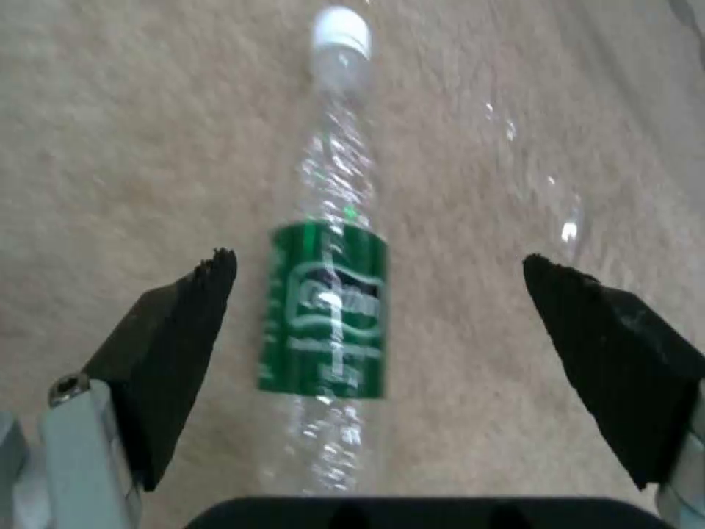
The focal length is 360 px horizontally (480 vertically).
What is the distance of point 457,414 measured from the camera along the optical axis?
0.233m

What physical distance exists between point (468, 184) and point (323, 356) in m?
0.167

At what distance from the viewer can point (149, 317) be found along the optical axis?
8.4cm

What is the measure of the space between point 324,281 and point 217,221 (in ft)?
0.236

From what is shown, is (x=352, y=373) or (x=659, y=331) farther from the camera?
(x=352, y=373)

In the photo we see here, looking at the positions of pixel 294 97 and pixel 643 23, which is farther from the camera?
pixel 643 23

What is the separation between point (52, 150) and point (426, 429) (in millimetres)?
223

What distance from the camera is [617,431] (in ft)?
0.291

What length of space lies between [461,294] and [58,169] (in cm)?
22.9

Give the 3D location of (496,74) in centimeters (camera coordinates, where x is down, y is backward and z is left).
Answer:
(-11.6, -28.7, -11.6)

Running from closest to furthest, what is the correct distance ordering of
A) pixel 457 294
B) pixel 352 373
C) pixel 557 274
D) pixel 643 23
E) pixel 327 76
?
pixel 557 274, pixel 352 373, pixel 327 76, pixel 457 294, pixel 643 23

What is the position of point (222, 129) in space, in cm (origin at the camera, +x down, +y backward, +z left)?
(-5.5, -19.2, 7.0)

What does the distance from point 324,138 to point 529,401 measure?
20.7 centimetres

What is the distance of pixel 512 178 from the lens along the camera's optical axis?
0.280 meters

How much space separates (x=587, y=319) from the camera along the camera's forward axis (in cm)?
9.8

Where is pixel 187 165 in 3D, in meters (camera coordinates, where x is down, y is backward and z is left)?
(-0.038, -0.182, 0.084)

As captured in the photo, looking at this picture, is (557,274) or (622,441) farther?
(557,274)

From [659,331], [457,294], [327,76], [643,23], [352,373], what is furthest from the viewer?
[643,23]

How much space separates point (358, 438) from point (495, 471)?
0.460 ft

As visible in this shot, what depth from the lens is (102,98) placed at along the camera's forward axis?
0.170 m

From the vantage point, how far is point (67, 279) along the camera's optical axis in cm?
15.6

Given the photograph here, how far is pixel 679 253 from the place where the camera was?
1.215 feet

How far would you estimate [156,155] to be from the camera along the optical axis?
0.177 meters
